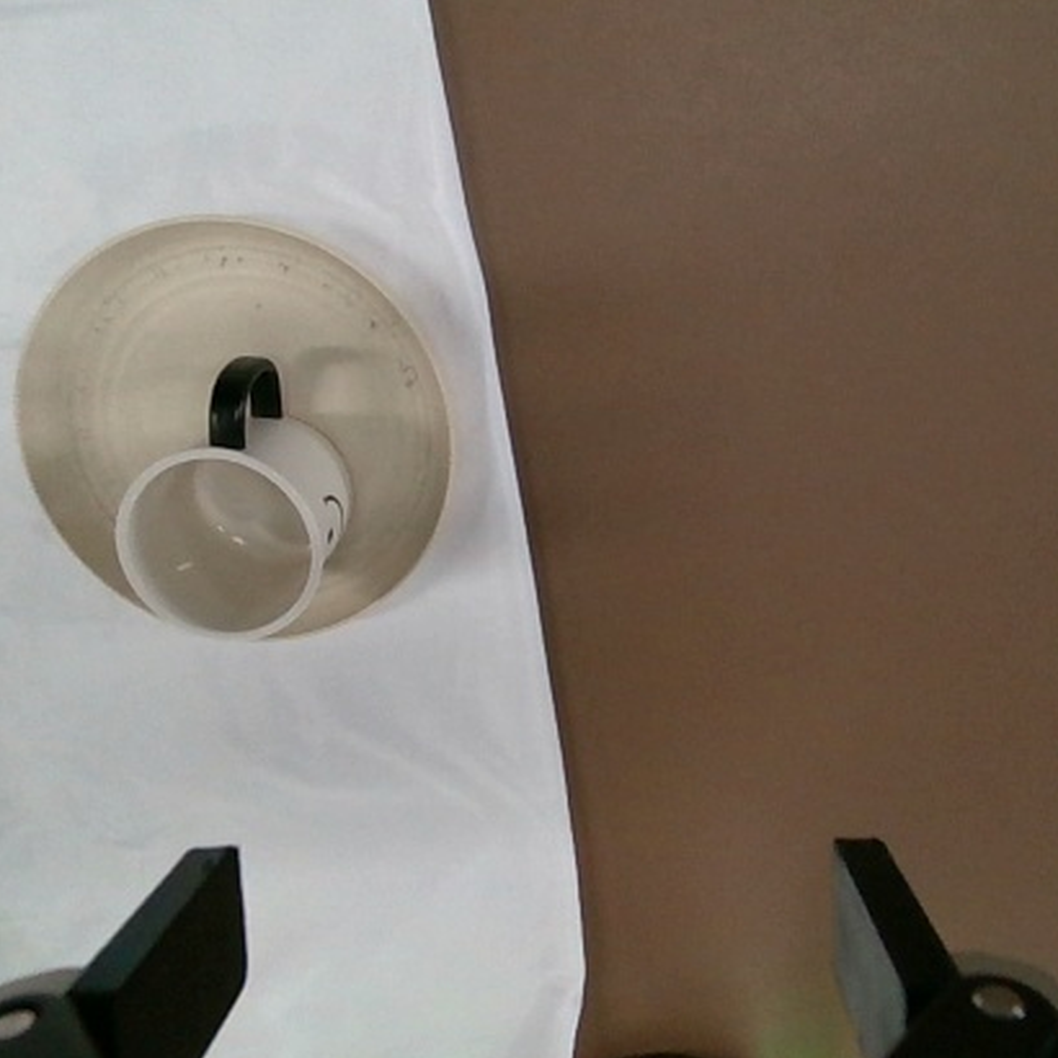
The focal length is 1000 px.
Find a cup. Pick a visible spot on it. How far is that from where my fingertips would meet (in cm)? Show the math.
Where the fingertips would meet: pixel (539, 860), depth ≈ 16.4 cm
Cup: pixel (233, 519), depth ≈ 54.8 cm
Forward = object depth − fingertip depth = 54.8 − 16.4 = 38.4 cm
Right of the fingertips ≈ -19.4 cm
Down from the fingertips ≈ -4.7 cm
Distance = √(forward² + right² + down²) = √(38.4² + (-19.4)² + (-4.7)²) = 43.3 cm
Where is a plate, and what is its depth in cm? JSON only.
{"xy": [130, 339], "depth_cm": 51.7}
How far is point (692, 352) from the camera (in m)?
0.527
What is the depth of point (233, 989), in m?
0.142
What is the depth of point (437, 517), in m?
0.529
